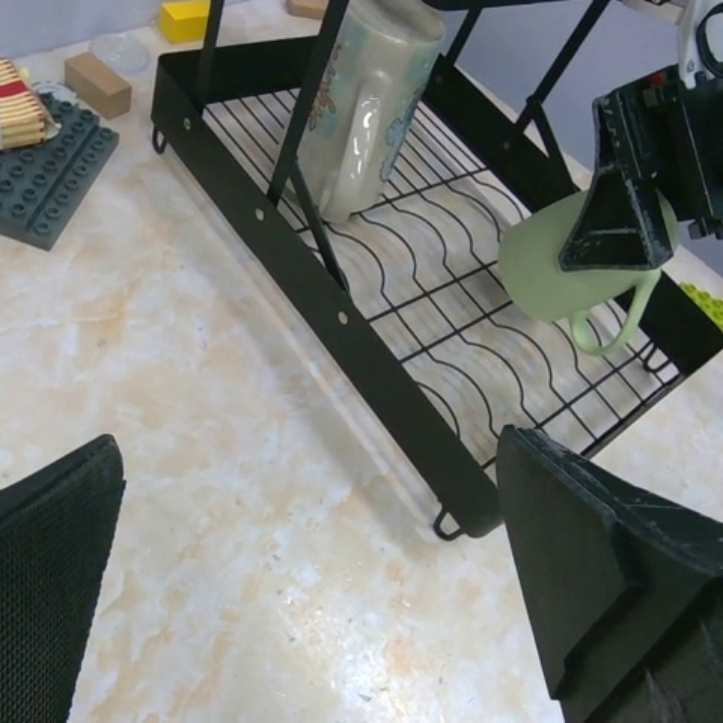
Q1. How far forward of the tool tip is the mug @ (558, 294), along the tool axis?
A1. Around 9.5 in.

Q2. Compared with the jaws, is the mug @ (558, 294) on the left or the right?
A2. Right.

